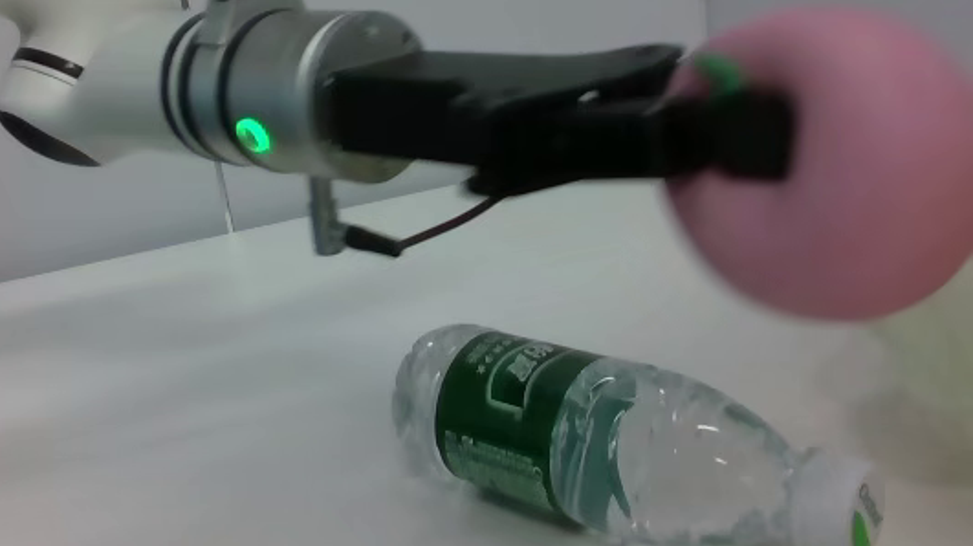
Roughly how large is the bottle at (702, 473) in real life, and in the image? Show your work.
True size ≈ 17.7 cm
Edges: (396, 386), (881, 524)
Apparent size = √((881 - 396)² + (524 - 386)²) = 504 px
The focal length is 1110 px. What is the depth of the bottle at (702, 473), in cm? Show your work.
Depth = focal length · true size / apparent size = 1110 · 17.7 / 504 = 39.0 cm
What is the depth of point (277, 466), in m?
0.479
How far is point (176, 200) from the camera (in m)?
0.822
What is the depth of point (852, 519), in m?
0.330
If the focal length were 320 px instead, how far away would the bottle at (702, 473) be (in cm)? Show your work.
Depth = focal length · true size / apparent size = 320 · 17.7 / 504 = 11.2 cm
